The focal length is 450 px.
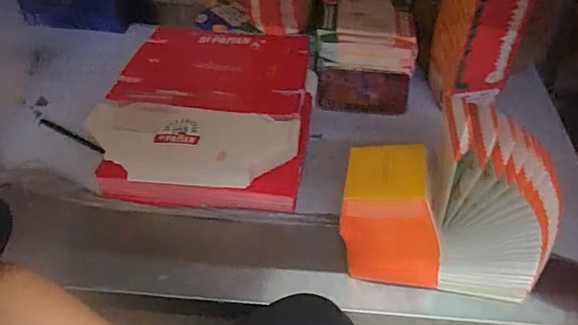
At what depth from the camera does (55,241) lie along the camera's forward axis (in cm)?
63.3

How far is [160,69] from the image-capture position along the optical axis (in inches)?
29.98

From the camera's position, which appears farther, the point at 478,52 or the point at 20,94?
the point at 20,94

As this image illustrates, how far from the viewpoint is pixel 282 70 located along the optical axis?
29.72 inches

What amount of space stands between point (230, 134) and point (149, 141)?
11.3 cm

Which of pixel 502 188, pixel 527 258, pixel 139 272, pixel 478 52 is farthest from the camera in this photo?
pixel 478 52

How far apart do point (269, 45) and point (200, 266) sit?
0.413m

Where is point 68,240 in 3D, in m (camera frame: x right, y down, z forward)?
(-0.292, 0.102, 0.636)

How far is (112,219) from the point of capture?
2.152ft

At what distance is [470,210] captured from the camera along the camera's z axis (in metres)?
0.454

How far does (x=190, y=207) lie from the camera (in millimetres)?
658

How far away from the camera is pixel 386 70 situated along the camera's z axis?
2.553ft

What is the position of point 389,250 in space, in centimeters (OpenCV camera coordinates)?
(12.1, 10.4, 53.4)

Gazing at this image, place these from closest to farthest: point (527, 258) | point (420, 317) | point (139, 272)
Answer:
point (527, 258) < point (420, 317) < point (139, 272)

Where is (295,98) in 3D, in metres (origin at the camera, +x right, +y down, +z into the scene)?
(0.012, -0.104, 0.721)

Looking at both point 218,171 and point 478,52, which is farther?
point 478,52

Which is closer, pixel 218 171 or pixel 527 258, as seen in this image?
pixel 527 258

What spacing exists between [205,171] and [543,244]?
0.428m

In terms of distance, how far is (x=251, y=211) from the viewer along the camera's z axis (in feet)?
2.126

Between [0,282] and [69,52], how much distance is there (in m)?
0.581

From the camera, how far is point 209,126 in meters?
0.664

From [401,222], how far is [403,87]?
34.6 centimetres

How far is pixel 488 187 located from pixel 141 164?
458mm
